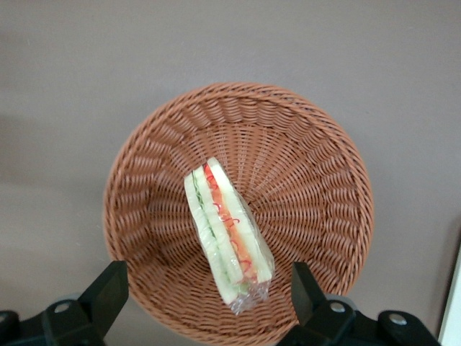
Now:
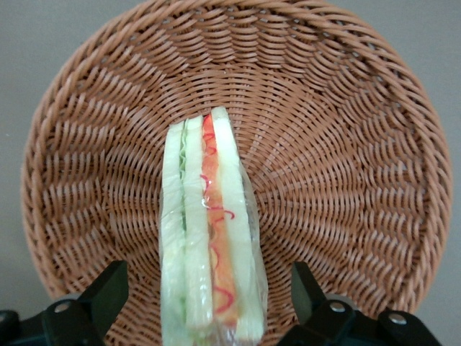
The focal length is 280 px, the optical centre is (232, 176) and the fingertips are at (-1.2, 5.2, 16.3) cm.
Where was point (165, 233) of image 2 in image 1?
[204, 242]
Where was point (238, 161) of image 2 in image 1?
[232, 189]
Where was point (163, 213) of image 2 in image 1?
[199, 231]
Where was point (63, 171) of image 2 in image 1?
[128, 206]
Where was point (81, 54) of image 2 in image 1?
[135, 135]
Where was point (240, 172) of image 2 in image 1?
[235, 195]
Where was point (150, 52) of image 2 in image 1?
[174, 125]
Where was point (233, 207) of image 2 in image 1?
[237, 216]
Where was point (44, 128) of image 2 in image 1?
[116, 182]
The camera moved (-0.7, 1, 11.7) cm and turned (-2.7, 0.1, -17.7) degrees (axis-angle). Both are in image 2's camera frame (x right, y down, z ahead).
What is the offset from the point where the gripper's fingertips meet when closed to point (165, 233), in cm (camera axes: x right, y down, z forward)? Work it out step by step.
Same point in image 1: (204, 242)
Lens distortion: small
Without the rotation = (204, 242) rotated by (2.7, -0.1, 17.7) degrees = (187, 217)
Shift in x = 187 - 165 = 22 px
Pixels from centre = 187 - 232 = -45 px
Depth = (focal length * move right - pixels from centre * move ahead) / shift = (280 * (-0.7) - (-45) * 11.7) / 22 = (-196 - (-526.5)) / 22 = 330.5 / 22 = 15.0 cm
Right of the camera = (x - centre x) * depth / focal length = (165 - 232) * 15.0 / 280 = -3.6 cm
Down from the camera = (y - centre y) * depth / focal length = (233 - 176) * 15.0 / 280 = 3.1 cm
From the fingertips = (right, down, depth) - fingertips = (-3.6, 3.1, 15.0) - (-1.2, 5.2, 16.3) = (-2.4, -2.1, -1.3) cm
Would closing now pinch that exact spot? no
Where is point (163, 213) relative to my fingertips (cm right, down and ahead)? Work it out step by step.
Same point in image 1: (199, 231)
Lens distortion: small
Without the rotation = (199, 231) rotated by (2.7, -0.1, 17.7) degrees = (186, 205)
Shift in x = 186 - 163 = 23 px
Pixels from centre = 186 - 232 = -46 px
Depth = (focal length * move right - pixels from centre * move ahead) / shift = (280 * (-0.7) - (-46) * 11.7) / 23 = (-196 - (-538.2)) / 23 = 342.2 / 23 = 14.9 cm
Right of the camera = (x - centre x) * depth / focal length = (163 - 232) * 14.9 / 280 = -3.7 cm
Down from the camera = (y - centre y) * depth / focal length = (213 - 176) * 14.9 / 280 = 2.0 cm
From the fingertips = (right, down, depth) - fingertips = (-3.7, 2.0, 14.9) - (-1.2, 5.2, 16.3) = (-2.5, -3.2, -1.4) cm
Would closing now pinch that exact spot? no
